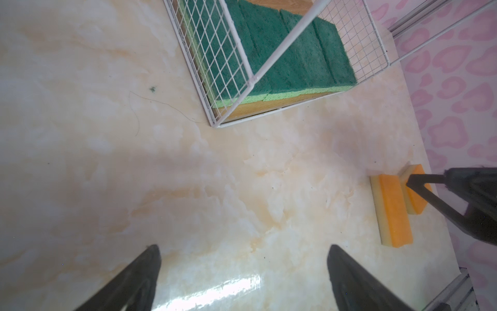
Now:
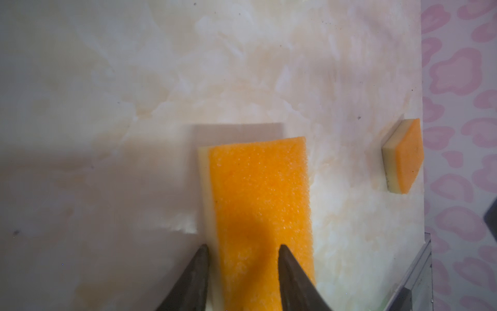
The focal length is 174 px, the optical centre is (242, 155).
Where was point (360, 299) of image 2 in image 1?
[398, 286]
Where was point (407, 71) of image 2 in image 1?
[406, 133]
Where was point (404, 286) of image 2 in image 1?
[444, 302]
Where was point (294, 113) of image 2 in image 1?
[340, 158]
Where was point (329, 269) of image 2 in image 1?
[370, 250]
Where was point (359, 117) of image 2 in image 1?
[375, 162]
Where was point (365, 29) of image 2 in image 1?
[370, 114]
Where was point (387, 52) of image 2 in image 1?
[387, 124]
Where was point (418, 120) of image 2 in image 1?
[420, 165]
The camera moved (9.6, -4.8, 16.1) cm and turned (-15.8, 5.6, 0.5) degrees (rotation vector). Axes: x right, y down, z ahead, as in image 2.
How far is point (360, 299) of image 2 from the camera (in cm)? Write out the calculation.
Match in image 1: (398, 286)
Lens distortion: small, but non-square pixels can throw off triangulation
Estimated depth ≈ 21.3 cm
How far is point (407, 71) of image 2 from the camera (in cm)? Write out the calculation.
Match in image 1: (406, 133)
Lens distortion: small, but non-square pixels can throw off triangulation
Estimated depth ≈ 32.1 cm
